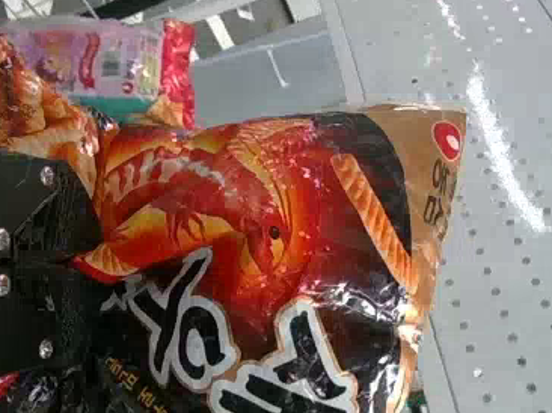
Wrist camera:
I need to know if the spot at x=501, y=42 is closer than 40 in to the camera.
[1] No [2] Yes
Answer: 2
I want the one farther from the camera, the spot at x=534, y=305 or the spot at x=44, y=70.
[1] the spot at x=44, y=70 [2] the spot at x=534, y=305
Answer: 1
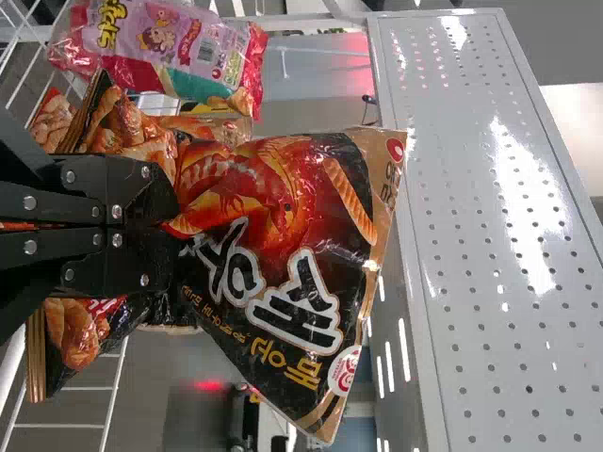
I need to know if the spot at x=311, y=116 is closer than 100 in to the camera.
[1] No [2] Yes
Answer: 2
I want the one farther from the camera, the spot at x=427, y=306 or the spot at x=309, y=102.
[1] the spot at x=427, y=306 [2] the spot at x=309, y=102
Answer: 2
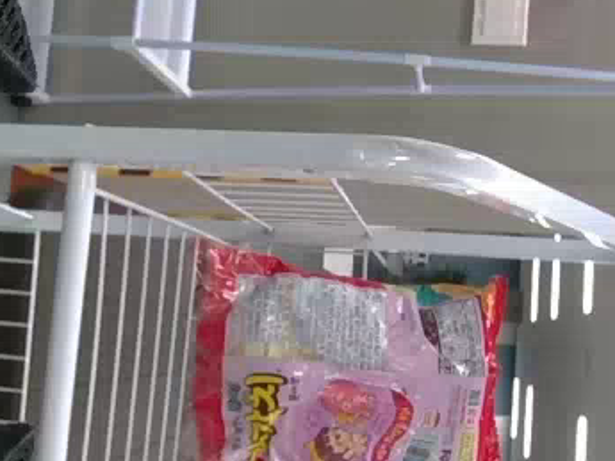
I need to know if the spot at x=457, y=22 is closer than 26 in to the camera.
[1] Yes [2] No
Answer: 2
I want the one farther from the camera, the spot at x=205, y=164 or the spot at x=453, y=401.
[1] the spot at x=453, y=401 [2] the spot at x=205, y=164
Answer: 1
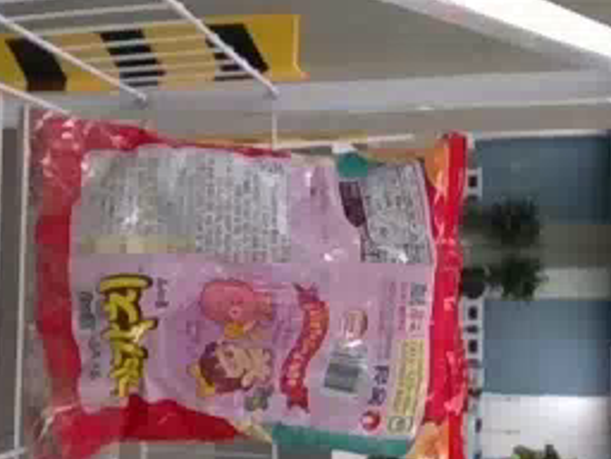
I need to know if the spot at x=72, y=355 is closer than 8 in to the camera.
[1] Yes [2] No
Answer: 2
